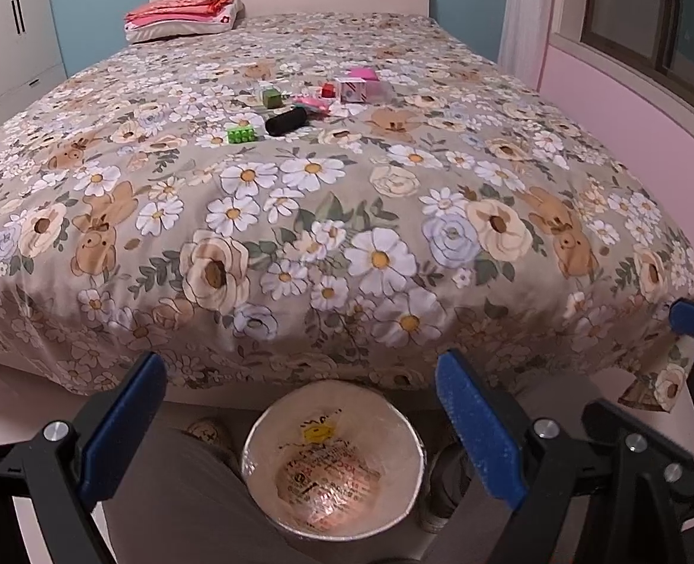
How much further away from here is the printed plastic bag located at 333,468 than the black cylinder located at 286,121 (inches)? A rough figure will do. 5 inches
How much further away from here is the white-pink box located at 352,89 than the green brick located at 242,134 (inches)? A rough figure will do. 5 inches
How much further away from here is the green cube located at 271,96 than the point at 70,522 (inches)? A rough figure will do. 23 inches
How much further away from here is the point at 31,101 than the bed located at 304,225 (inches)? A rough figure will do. 45 inches
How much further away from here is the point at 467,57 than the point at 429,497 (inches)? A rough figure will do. 18 inches
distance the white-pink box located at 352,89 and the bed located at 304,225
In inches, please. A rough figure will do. 17 inches
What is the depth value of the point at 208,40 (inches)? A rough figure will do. 53 inches
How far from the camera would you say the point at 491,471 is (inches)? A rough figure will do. 3 inches
